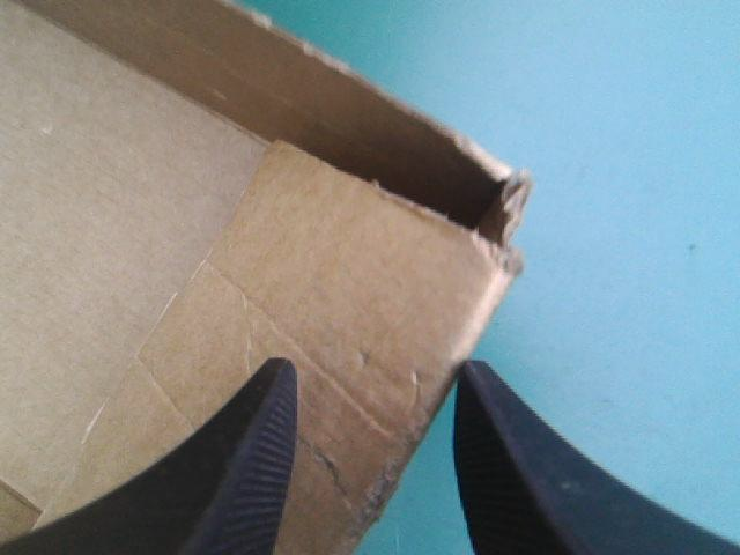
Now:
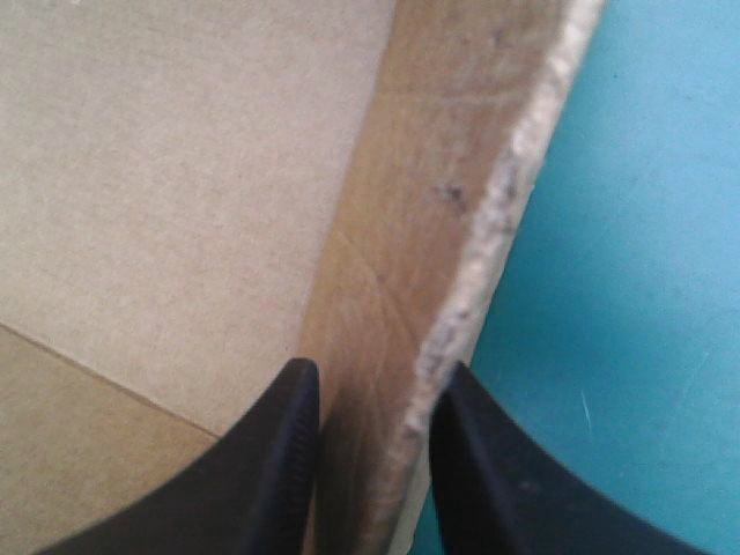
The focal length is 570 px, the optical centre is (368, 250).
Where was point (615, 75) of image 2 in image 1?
hidden
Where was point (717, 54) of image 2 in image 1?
[521, 297]
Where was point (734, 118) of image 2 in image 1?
[527, 342]
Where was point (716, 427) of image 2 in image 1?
out of view
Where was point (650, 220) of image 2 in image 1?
hidden
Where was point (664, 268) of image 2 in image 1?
hidden
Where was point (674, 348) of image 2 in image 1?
hidden
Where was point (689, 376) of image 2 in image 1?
hidden
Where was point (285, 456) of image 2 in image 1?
on the gripper
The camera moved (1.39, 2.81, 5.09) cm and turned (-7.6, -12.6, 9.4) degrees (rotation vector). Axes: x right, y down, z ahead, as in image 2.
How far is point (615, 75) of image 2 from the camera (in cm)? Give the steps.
Match in image 1: hidden, so can't triangulate
Depth ≈ 16.3 cm
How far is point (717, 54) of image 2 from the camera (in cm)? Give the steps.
Match in image 1: (521, 297)
Lens distortion: small
With the camera's turn undone = (521, 297) rotated by (7.6, 12.6, -9.4) degrees = (666, 183)
Parallax in y = 183 - 54 = 129 px
Pixels from centre = 183 - 250 = -67 px
Depth = (focal length × move down - pixels from centre × move ahead) / parallax = (570 × 2.81 - (-67) × 5.09) / 129 = (1601.7 - (-341.03)) / 129 = 1942.73 / 129 = 15.1 cm
